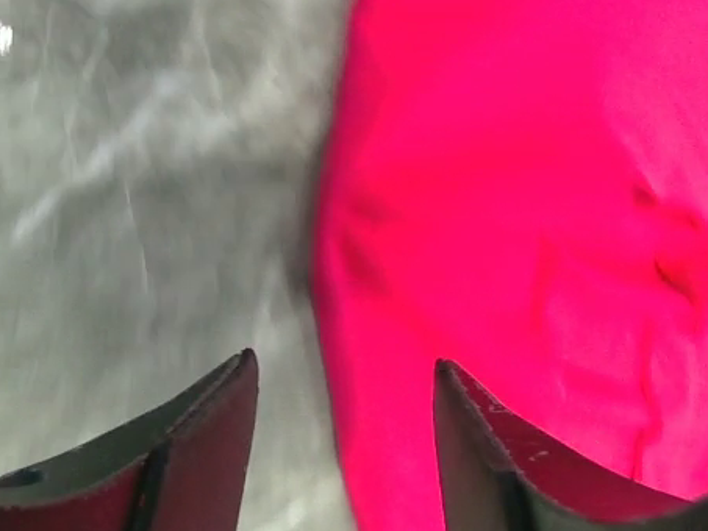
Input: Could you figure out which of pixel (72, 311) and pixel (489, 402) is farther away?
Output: Pixel (72, 311)
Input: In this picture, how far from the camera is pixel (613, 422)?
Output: Approx. 30 cm
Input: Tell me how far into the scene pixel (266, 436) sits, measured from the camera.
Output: Approx. 20 cm
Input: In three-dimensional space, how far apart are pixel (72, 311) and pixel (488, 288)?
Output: Approx. 13 cm
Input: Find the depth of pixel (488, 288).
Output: Approx. 21 cm
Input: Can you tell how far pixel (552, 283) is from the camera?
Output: Approx. 23 cm
